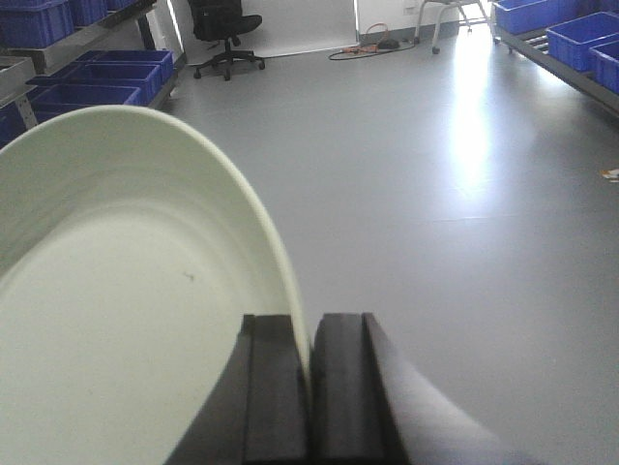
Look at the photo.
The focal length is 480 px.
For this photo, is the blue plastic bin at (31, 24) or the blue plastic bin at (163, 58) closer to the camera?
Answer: blue plastic bin at (31, 24)
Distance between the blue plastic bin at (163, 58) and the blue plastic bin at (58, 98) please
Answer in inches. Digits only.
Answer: 37.1
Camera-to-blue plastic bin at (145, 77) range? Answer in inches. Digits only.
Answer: 133.9
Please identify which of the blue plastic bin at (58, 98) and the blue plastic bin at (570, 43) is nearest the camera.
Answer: blue plastic bin at (570, 43)
